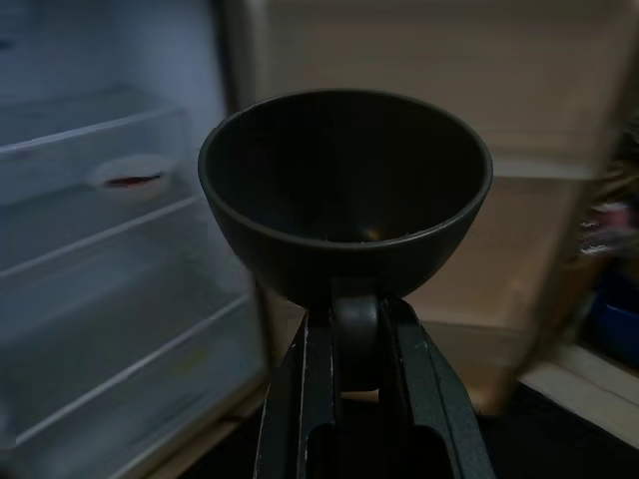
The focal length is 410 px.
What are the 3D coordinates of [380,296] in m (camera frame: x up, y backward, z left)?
(-0.015, -0.097, -0.015)

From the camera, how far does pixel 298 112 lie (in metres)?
0.152

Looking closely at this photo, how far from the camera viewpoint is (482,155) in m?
0.113

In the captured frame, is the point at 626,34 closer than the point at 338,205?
No

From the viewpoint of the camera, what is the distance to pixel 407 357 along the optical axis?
0.078 meters

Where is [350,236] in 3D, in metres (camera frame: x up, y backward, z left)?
(-0.001, -0.183, -0.015)

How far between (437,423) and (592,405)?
1064 millimetres

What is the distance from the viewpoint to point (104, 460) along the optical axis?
0.599 metres

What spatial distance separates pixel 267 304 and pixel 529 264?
0.422 meters

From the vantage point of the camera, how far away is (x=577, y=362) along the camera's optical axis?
0.957 metres

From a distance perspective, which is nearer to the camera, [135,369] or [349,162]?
[349,162]

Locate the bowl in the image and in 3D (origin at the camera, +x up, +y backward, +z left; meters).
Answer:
(344, 191), at (0.018, -0.174, -0.011)

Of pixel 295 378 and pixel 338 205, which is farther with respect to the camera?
pixel 338 205

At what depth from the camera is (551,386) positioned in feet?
2.973

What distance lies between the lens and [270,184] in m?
0.157

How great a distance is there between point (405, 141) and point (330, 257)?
73 millimetres

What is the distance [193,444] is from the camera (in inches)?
28.35
